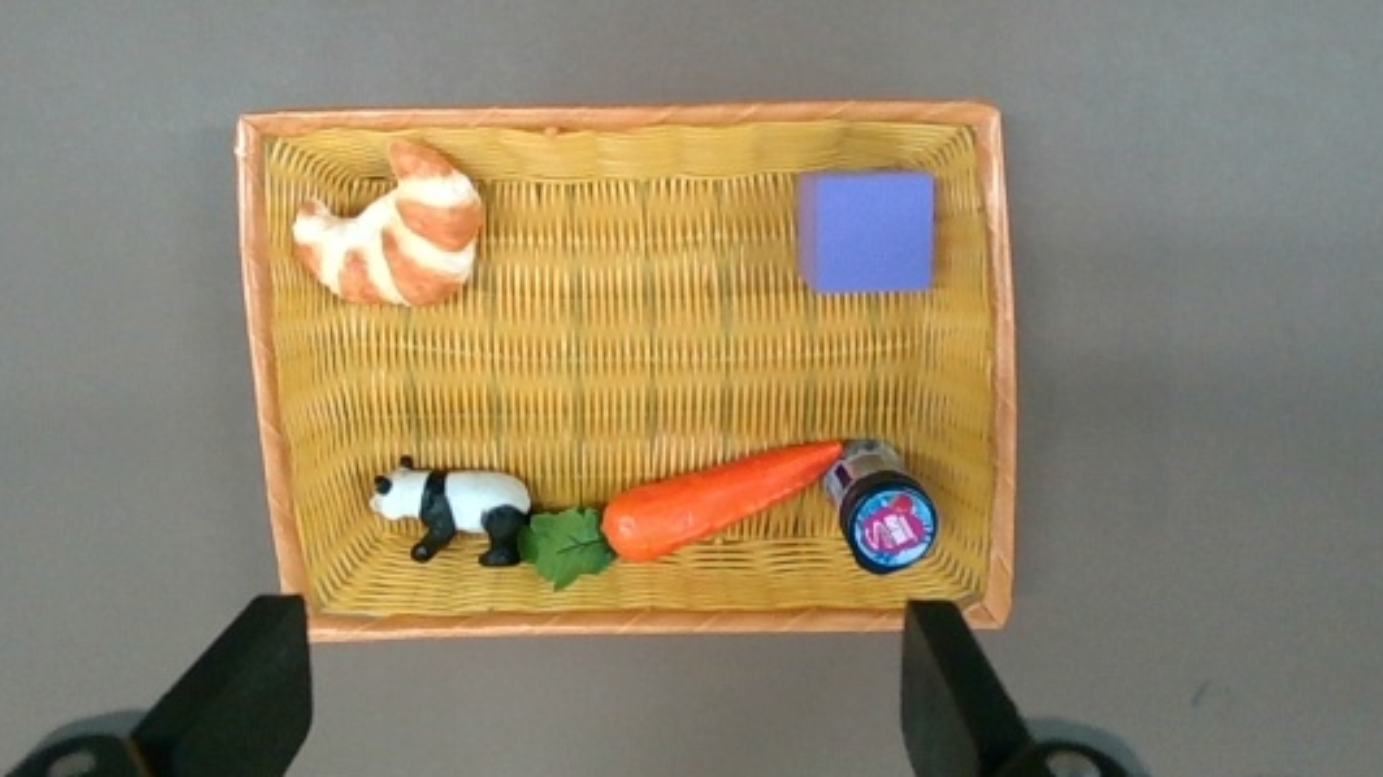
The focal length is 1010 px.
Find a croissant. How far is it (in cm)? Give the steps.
Pixel: (404, 253)
Opposite edges: (324, 284), (472, 184)
Size in pixels = sqrt((472 - 324)^2 + (284 - 184)^2) = 179 px
Real size ≈ 9.8 cm
Distance from the camera = focal length * real size / size in pixels = 1010 * 9.8 / 179 = 55.3 cm
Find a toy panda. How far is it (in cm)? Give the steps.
Pixel: (456, 502)
Opposite edges: (370, 502), (524, 526)
Size in pixels = sqrt((524 - 370)^2 + (526 - 502)^2) = 156 px
Real size ≈ 8.9 cm
Distance from the camera = focal length * real size / size in pixels = 1010 * 8.9 / 156 = 57.6 cm
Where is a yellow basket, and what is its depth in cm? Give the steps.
Pixel: (635, 339)
Opposite edges: (257, 376), (1013, 363)
Size in pixels = sqrt((1013 - 257)^2 + (376 - 363)^2) = 756 px
Real size ≈ 39.8 cm
Distance from the camera = focal length * real size / size in pixels = 1010 * 39.8 / 756 = 53.2 cm
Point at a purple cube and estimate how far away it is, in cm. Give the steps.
Pixel: (864, 222)
Opposite edges: (866, 172), (866, 292)
Size in pixels = 292 - 172 = 120 px
Real size ≈ 6.2 cm
Distance from the camera = focal length * real size / size in pixels = 1010 * 6.2 / 120 = 52.2 cm
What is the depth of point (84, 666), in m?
0.609
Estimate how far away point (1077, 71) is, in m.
0.580
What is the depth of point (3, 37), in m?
0.570
